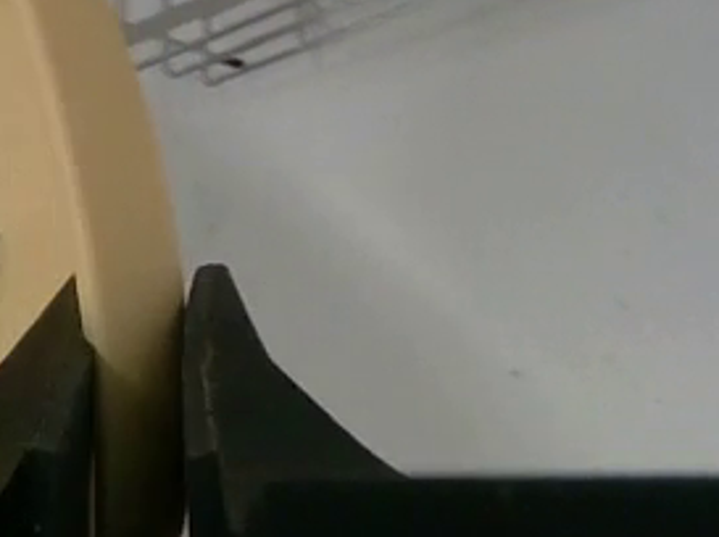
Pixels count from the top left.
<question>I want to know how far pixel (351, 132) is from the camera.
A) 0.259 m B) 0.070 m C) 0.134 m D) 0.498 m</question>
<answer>D) 0.498 m</answer>
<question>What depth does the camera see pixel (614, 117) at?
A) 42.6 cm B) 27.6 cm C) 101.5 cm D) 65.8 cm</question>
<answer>A) 42.6 cm</answer>
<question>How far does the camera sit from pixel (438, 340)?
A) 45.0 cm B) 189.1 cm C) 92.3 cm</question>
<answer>A) 45.0 cm</answer>
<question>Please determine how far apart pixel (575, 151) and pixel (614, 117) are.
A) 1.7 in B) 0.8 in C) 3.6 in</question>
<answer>B) 0.8 in</answer>
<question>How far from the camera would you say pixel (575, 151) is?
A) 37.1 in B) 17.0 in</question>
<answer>B) 17.0 in</answer>
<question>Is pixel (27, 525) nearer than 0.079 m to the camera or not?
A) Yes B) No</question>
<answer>A) Yes</answer>
